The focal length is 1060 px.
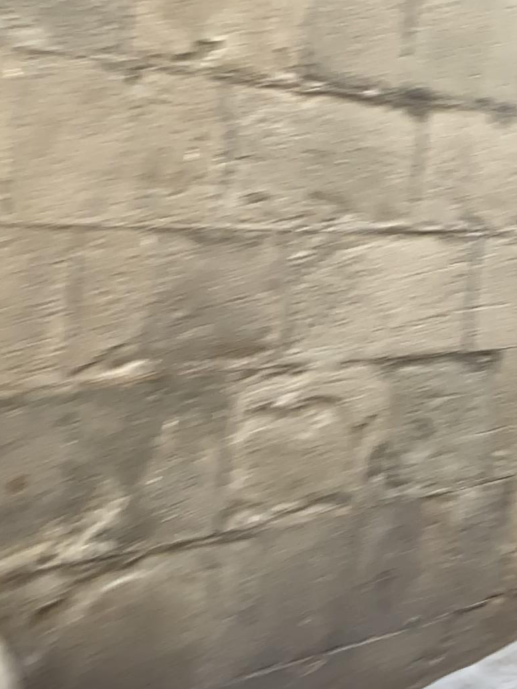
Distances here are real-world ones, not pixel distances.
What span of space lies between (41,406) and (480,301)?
3.78 ft

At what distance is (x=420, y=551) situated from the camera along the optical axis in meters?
2.64

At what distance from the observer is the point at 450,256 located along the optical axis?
8.21 feet

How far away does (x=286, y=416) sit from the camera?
229cm

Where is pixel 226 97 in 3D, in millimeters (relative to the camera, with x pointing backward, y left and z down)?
(-2047, 64, -481)

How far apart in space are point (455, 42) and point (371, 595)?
4.30 ft

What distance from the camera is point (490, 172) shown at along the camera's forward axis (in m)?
2.54

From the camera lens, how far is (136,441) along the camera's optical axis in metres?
2.10

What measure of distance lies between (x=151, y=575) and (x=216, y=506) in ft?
0.61

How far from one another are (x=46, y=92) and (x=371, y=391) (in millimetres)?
1012

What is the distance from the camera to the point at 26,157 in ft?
6.06

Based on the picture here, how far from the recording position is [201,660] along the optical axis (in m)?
2.30

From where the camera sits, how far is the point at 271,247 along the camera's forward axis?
2.18 metres

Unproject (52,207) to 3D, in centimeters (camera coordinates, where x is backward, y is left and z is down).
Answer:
(-190, 37, -24)

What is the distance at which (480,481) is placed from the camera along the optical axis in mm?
2742

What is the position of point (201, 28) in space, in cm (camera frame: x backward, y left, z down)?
(-198, 11, -60)
